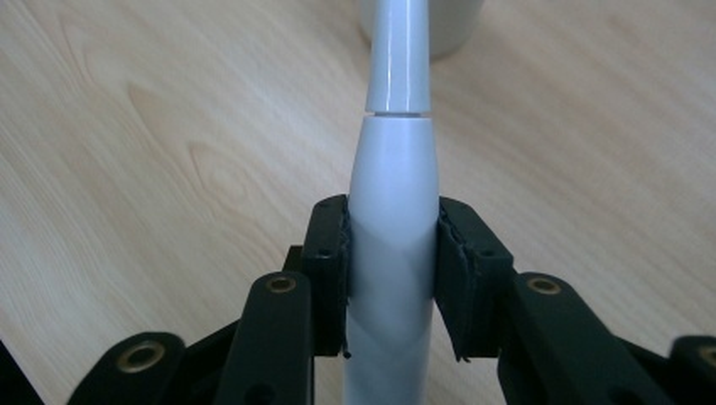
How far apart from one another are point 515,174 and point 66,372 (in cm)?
24.2

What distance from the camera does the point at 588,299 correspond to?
6.93 inches

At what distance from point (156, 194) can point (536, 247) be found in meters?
0.199

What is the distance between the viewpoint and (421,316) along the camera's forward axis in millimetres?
95

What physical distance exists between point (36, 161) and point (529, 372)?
25.5 cm

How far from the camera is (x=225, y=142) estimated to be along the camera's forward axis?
0.202 m

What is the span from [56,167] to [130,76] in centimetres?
6.5

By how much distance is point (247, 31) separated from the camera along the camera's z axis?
21.9cm

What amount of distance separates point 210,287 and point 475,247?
0.147 m

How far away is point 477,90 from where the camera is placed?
0.205 m

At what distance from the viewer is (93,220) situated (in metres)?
0.192

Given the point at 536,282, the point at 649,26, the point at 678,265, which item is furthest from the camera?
the point at 649,26

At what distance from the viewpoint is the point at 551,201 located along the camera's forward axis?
0.188 meters

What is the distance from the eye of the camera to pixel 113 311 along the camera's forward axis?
18.0cm

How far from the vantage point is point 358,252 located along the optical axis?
92 millimetres

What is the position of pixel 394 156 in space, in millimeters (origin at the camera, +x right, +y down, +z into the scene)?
(9, -11, 87)

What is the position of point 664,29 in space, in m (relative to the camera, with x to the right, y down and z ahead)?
(0.179, -0.101, 0.212)

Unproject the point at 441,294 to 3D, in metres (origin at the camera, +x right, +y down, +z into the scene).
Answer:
(0.021, 0.023, 0.091)

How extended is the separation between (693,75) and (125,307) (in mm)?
328

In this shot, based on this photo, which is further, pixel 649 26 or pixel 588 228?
pixel 649 26

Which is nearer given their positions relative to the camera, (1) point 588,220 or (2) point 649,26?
(1) point 588,220

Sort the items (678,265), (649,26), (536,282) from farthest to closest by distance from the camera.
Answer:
(649,26) > (678,265) > (536,282)

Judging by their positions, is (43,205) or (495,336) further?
(43,205)
